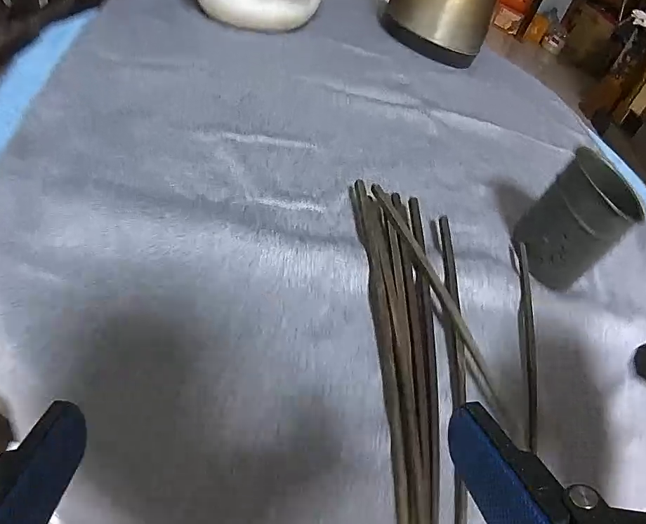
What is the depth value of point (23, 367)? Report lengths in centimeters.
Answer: 15.4 centimeters from the camera.
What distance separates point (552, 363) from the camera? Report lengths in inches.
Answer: 10.0 inches.
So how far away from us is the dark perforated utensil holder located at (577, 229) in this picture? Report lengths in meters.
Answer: Maybe 0.268 meters.
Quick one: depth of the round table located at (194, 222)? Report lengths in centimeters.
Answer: The round table located at (194, 222) sits about 23.0 centimeters away.
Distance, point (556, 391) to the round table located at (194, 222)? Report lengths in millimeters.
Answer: Approximately 248 millimeters.
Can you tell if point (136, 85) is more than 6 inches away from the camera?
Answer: yes
